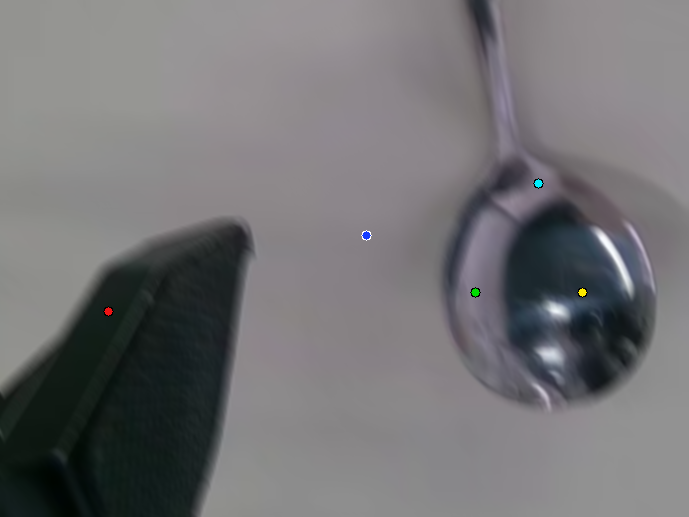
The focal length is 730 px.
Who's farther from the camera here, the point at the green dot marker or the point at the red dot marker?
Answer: point at the green dot marker
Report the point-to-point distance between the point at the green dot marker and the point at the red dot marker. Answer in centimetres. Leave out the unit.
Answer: 9
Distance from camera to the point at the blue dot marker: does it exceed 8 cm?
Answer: yes
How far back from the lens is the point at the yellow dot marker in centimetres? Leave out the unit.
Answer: 14
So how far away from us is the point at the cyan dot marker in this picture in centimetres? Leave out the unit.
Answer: 14
